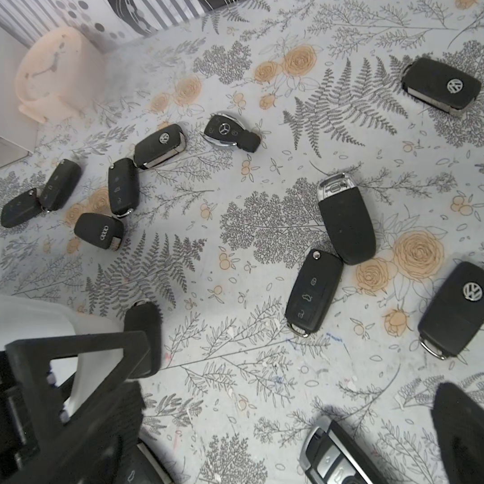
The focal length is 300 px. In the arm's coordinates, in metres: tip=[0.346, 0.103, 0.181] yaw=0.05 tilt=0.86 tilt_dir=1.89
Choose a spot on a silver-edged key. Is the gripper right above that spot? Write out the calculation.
Silver-edged key: pixel (336, 471)
Going straight down, the gripper lands at: (349, 369)
Error right in the image ≈ -0.012 m
Error up in the image ≈ -0.062 m
Image right, in the arm's axes = (cos(yaw), sin(yaw)) = (cos(0.05), sin(0.05)) = (0.999, 0.050)
Image up, in the arm's axes = (-sin(yaw), cos(yaw)) = (-0.050, 0.999)
Move = error right × image right + error up × image up = -0.012 × (0.999, 0.050) + (-0.062) × (-0.050, 0.999) = (-0.009, -0.063) m
New position = tip + move = (0.346, 0.103) + (-0.009, -0.063) = (0.337, 0.040) m
Length of the move = √((-0.009)² + (-0.063)²) = 0.064 m
Lined up (within 0.02 m)? 0.064 ≥ 0.02, so no
